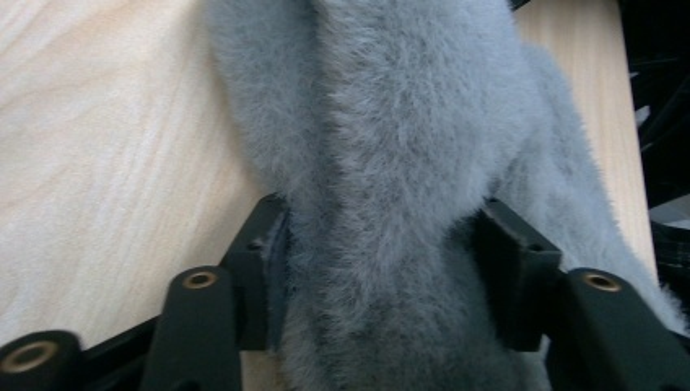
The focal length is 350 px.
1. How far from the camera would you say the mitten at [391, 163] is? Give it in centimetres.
about 8.5 cm
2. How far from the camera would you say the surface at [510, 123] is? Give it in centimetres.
about 9.9 cm
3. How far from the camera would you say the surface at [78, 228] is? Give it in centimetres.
about 9.4 cm
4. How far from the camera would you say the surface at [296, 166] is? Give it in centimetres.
about 9.3 cm
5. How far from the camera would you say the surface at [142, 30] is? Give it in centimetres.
about 11.9 cm
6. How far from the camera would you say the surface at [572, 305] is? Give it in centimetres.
about 6.4 cm
